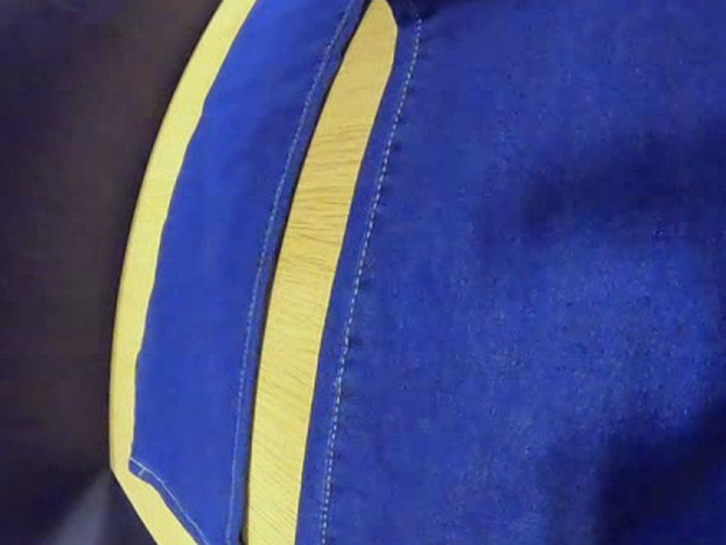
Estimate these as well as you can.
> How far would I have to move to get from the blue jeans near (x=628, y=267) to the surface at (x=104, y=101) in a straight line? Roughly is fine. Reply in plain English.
Around 47 cm.
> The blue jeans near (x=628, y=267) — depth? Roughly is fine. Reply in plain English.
Somewhere near 11 cm.
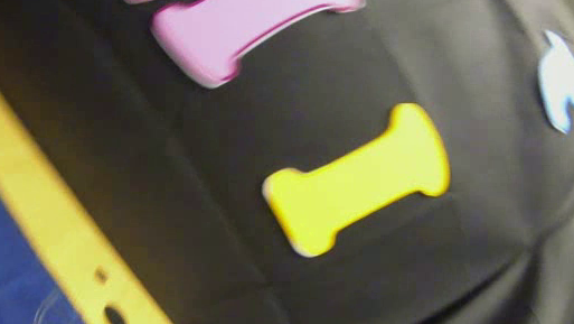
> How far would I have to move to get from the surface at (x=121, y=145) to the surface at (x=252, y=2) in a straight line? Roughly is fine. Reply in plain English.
Around 32 cm.
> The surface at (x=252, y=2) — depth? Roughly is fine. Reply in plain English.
Somewhere near 47 cm.
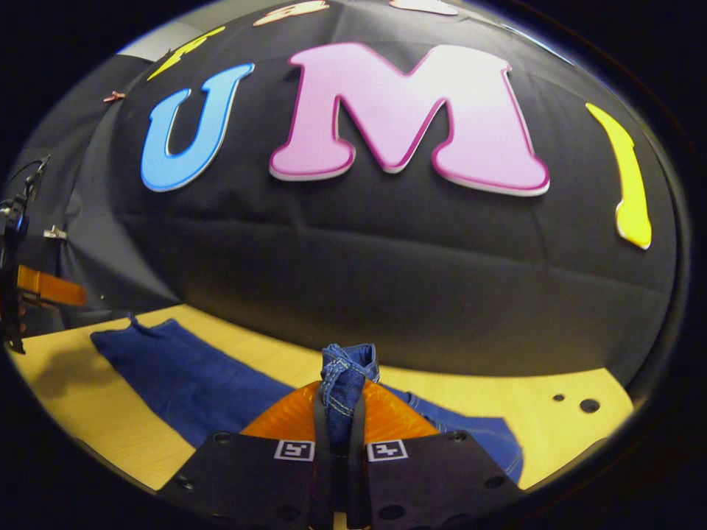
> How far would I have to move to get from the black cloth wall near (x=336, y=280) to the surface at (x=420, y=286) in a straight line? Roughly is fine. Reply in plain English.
Around 12 cm.
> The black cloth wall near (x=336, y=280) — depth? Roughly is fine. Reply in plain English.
Somewhere near 34 cm.
